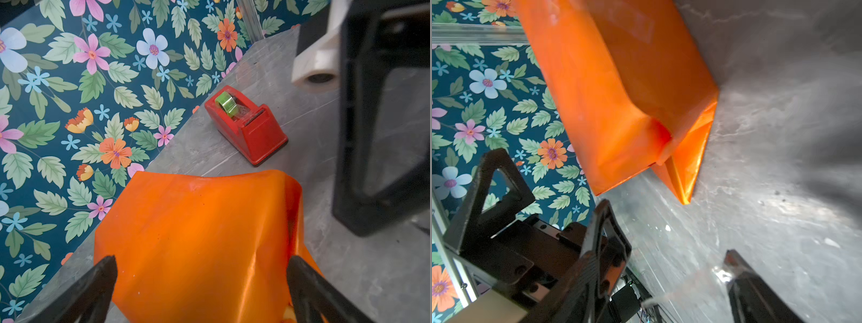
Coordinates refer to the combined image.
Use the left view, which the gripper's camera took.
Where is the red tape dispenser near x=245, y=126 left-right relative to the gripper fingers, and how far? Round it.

6 cm to the right

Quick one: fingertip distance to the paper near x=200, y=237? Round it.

Approximately 5 cm

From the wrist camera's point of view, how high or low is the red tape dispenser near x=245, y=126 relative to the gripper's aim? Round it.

2 cm up

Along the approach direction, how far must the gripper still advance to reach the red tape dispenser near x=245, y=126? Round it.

Approximately 17 cm

